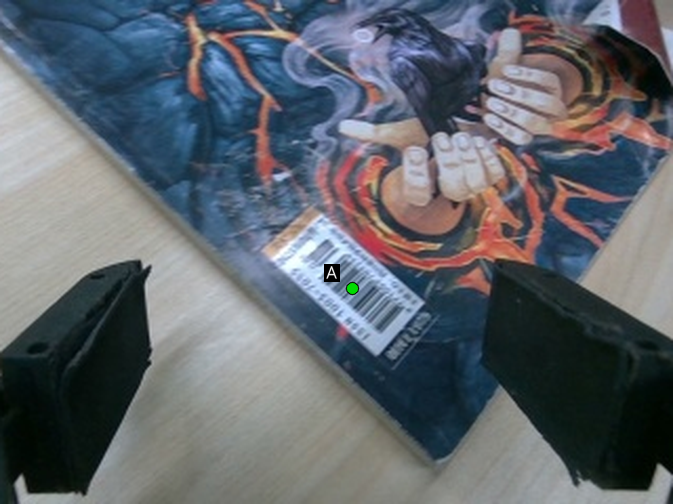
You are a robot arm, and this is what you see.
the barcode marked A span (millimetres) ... 42
